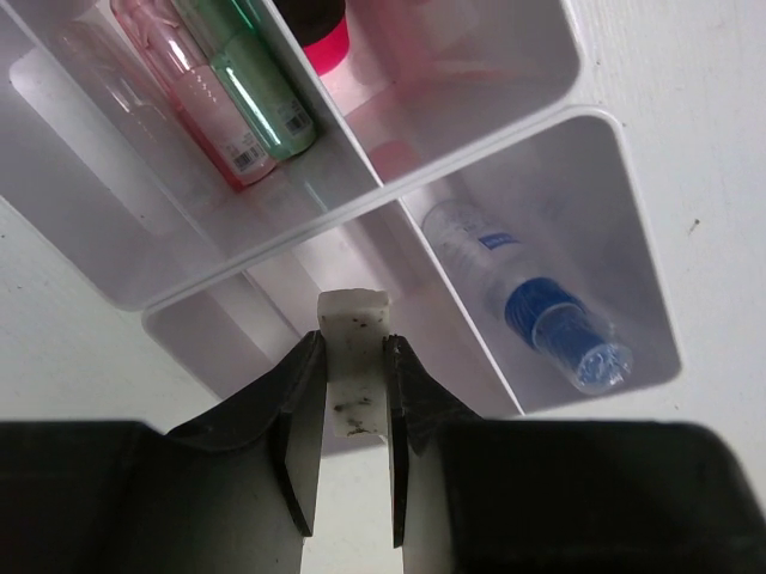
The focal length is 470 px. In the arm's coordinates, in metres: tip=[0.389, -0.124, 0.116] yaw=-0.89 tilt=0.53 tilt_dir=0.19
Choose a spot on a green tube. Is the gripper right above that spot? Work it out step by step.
Green tube: pixel (243, 65)
Going straight down, the gripper lands at: (357, 344)
Error right in the picture: about -0.025 m
Error up in the picture: about 0.083 m
Picture right, in the arm's axes = (cos(yaw), sin(yaw)) = (cos(-0.89), sin(-0.89)) = (0.629, -0.777)
Picture up, in the arm's axes = (-sin(yaw), cos(yaw)) = (0.777, 0.629)
Move = error right * picture right + error up * picture up = -0.025 * (0.629, -0.777) + 0.083 * (0.777, 0.629) = (0.049, 0.072) m
Target = tip + move = (0.389, -0.124) + (0.049, 0.072) = (0.438, -0.052) m
Length of the move = sqrt(0.049^2 + 0.072^2) = 0.087 m
Lined up (within 0.02 m)? 0.087 >= 0.02, so no
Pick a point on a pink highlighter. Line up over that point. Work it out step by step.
Pink highlighter: pixel (152, 24)
Going straight down, the gripper lands at: (357, 344)
Error right in the picture: about -0.056 m
Error up in the picture: about 0.097 m
Picture right, in the arm's axes = (cos(yaw), sin(yaw)) = (cos(-0.89), sin(-0.89)) = (0.629, -0.777)
Picture up, in the arm's axes = (-sin(yaw), cos(yaw)) = (0.777, 0.629)
Move = error right * picture right + error up * picture up = -0.056 * (0.629, -0.777) + 0.097 * (0.777, 0.629) = (0.040, 0.105) m
Target = tip + move = (0.389, -0.124) + (0.040, 0.105) = (0.429, -0.019) m
Length of the move = sqrt(0.040^2 + 0.105^2) = 0.112 m
Lined up before the move (within 0.02 m)? 0.112 >= 0.02, so no
